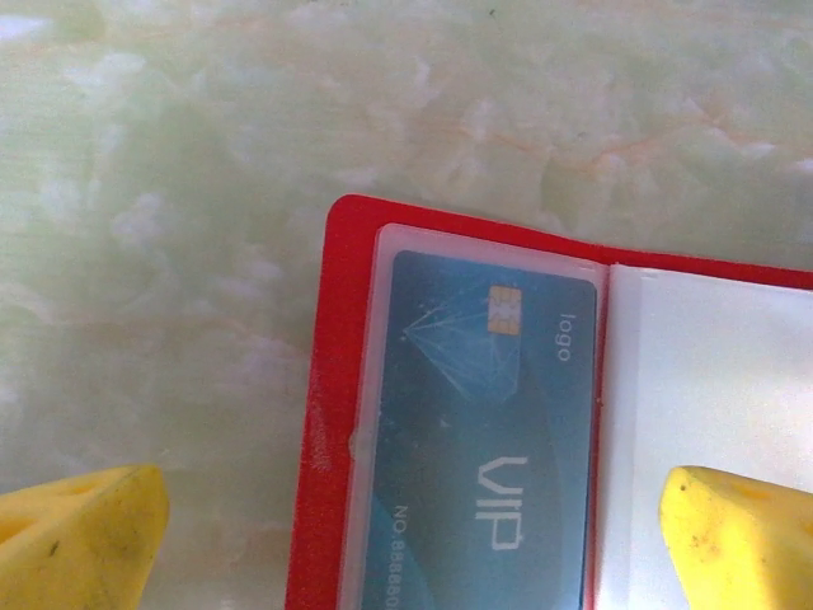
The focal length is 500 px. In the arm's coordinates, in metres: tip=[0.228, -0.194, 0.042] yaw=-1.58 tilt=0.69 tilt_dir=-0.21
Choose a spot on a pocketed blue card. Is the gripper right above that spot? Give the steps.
Pocketed blue card: at (489, 458)
Where the gripper would land: (403, 453)
Gap right in the picture: about 0.020 m
Gap up in the picture: about -0.002 m
Picture right, in the arm's axes = (cos(yaw), sin(yaw)) = (cos(-1.58), sin(-1.58)) = (-0.009, -1.000)
Picture up, in the arm's axes = (-sin(yaw), cos(yaw)) = (1.000, -0.009)
Move = gap right * picture right + gap up * picture up = 0.020 * (-0.009, -1.000) + (-0.002) * (1.000, -0.009) = (-0.002, -0.020) m
Goal = tip + move = (0.228, -0.194) + (-0.002, -0.020) = (0.226, -0.214) m
Distance to move = sqrt((-0.002)^2 + (-0.020)^2) = 0.02010 m
Lined up (within 0.02 m)? 0.02010 >= 0.02, so no
